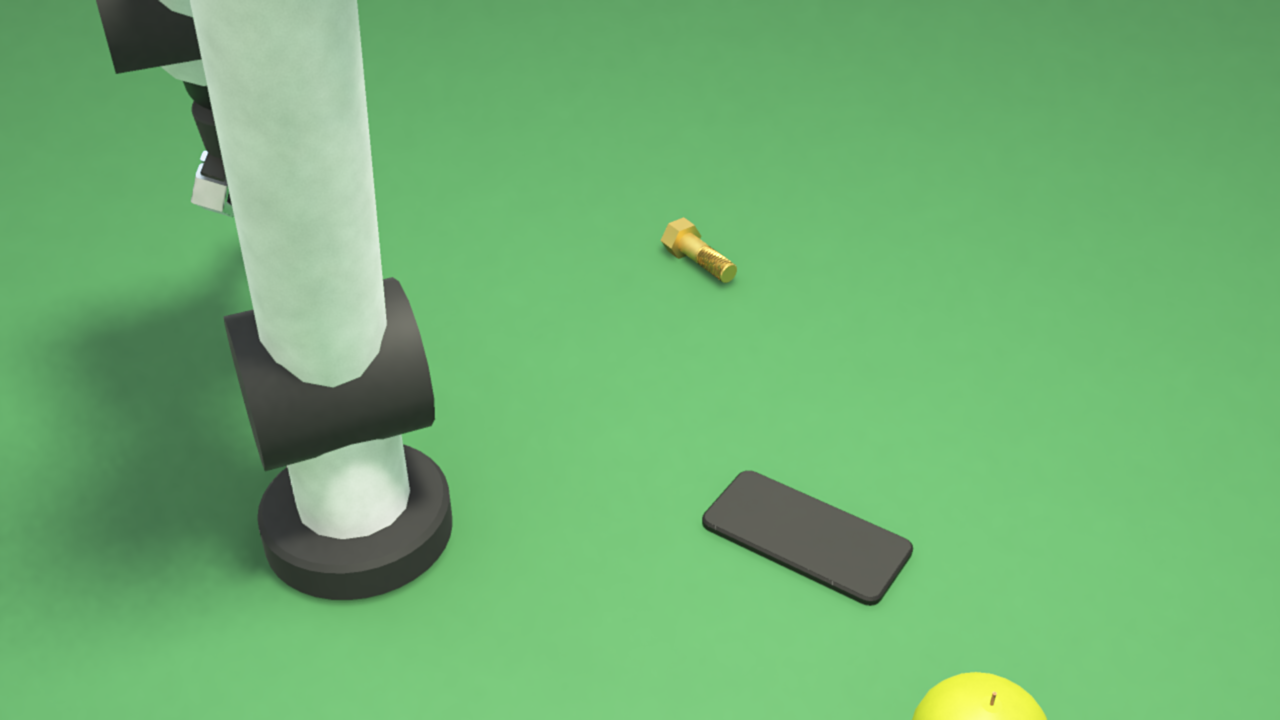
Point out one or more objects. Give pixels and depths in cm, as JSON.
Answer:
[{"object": "phone", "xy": [809, 537], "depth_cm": 93.1}]

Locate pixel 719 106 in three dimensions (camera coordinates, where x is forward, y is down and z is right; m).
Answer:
(1.466, -0.287, 0.090)

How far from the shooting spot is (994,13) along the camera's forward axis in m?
1.667

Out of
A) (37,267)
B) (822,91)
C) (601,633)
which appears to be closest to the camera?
(601,633)

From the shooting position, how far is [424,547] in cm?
89.7

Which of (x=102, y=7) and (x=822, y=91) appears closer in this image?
(x=102, y=7)

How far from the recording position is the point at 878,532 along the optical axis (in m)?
0.935

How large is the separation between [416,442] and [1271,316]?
2.487 feet

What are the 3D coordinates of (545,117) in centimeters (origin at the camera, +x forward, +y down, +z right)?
(144.4, -27.0, -10.5)

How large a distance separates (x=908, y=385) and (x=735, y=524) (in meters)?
0.229

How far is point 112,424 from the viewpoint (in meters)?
1.038

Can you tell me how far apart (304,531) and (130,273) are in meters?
0.437

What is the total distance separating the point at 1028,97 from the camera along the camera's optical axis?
1.485m

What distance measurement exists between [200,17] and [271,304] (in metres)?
0.190

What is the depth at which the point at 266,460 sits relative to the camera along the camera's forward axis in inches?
31.96

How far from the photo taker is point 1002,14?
1.665m

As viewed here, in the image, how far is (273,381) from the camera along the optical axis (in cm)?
79.1

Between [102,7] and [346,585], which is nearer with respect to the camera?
[102,7]
